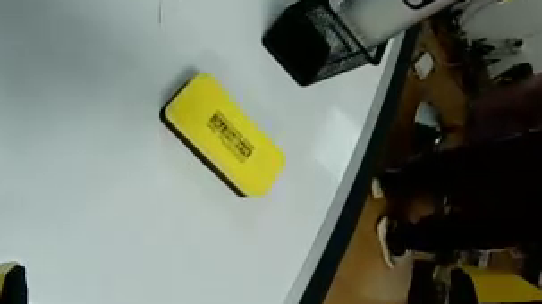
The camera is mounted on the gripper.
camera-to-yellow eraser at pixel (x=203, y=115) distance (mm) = 300
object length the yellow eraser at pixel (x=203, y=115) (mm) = 110
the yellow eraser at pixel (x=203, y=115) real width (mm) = 51
